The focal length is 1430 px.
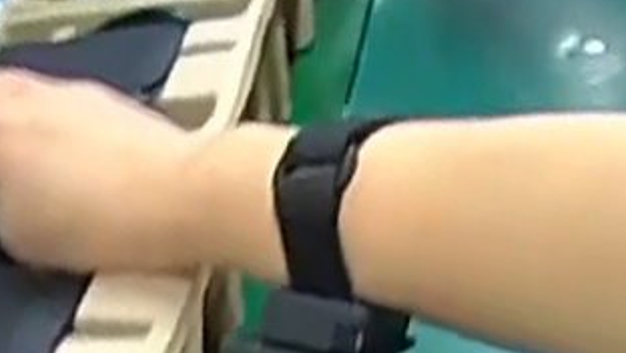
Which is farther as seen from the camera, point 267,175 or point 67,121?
point 67,121

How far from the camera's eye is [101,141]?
0.477 meters

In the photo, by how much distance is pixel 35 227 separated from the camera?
1.587ft

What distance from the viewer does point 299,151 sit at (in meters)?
0.428

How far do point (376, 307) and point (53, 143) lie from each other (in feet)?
0.434

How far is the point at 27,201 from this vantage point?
48.3 centimetres

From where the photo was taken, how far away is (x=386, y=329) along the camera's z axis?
16.36 inches

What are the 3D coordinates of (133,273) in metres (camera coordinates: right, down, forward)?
(-0.059, 0.032, 0.477)

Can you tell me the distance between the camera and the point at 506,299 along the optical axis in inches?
15.17

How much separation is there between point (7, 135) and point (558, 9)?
2.095ft

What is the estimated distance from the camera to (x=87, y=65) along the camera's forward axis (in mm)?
681

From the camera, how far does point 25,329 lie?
0.455 m

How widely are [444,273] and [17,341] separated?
14.0 centimetres

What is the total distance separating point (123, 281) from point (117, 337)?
27 mm

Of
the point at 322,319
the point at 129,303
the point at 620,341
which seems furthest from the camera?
the point at 129,303

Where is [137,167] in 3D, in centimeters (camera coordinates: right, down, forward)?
(-5.7, -0.3, 46.6)

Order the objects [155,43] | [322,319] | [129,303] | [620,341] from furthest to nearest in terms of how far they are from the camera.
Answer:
[155,43], [129,303], [322,319], [620,341]

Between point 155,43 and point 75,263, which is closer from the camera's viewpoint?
point 75,263

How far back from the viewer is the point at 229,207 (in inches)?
17.49

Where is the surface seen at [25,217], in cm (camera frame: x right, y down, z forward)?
(-9.6, 1.4, 48.5)

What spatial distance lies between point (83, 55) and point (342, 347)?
1.026 ft

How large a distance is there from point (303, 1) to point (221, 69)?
0.313m

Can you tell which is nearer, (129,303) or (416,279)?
(416,279)
